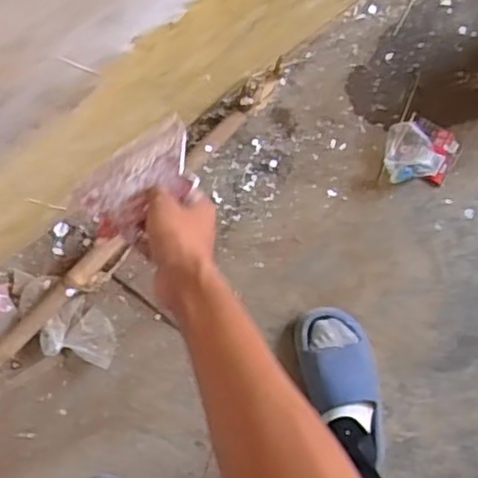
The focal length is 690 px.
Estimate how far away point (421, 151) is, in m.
1.12
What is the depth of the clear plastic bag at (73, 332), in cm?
117.5
